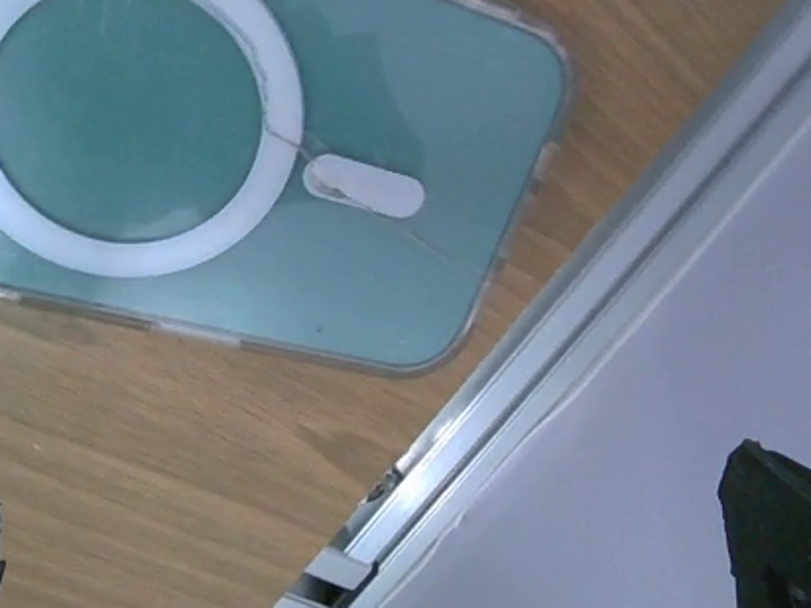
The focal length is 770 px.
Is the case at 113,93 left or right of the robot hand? The case at 113,93? left.
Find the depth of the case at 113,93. About 126 millimeters from the camera.
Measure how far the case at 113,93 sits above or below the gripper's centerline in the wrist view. About 37 millimeters up.
